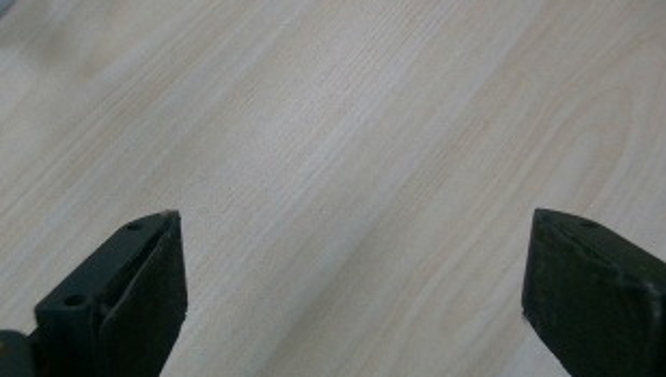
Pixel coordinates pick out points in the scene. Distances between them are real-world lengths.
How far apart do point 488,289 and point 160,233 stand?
0.132m

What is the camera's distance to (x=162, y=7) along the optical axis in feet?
0.680

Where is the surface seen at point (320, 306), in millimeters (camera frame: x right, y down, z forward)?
(-5, 44, 174)

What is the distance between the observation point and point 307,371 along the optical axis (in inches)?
6.58

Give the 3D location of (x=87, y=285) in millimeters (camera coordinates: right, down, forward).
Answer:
(-36, 14, 67)

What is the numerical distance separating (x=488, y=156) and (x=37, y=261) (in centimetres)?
18.2

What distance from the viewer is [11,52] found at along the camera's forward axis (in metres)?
0.199

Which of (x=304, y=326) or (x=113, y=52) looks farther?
(x=113, y=52)

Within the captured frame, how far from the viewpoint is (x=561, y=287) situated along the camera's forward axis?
0.275 ft

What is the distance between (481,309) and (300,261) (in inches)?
2.76

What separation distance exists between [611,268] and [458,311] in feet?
0.352

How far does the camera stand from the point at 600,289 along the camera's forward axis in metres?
0.074

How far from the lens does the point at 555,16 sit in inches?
8.31

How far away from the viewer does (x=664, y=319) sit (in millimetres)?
64

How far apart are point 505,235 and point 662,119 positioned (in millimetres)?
86

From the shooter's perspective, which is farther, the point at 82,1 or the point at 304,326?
the point at 82,1

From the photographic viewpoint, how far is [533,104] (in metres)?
0.199

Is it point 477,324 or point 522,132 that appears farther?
point 522,132

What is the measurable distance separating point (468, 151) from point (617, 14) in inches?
3.81

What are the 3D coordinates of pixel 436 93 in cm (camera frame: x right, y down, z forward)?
(4.3, -4.0, 19.9)

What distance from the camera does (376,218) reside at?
0.602 feet
